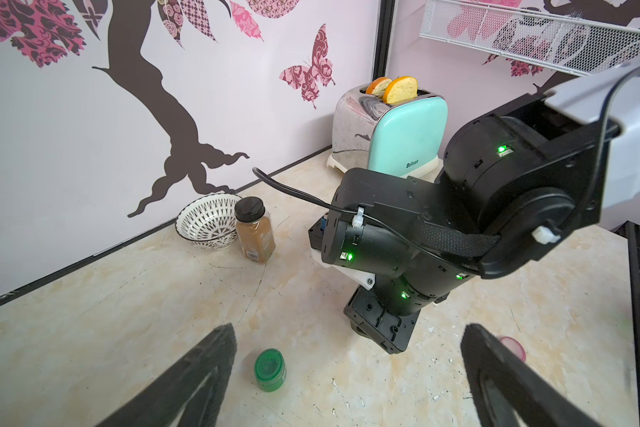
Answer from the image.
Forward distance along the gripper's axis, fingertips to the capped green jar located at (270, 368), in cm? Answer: 10.3 centimetres
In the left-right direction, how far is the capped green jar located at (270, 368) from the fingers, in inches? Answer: 3.4 inches left
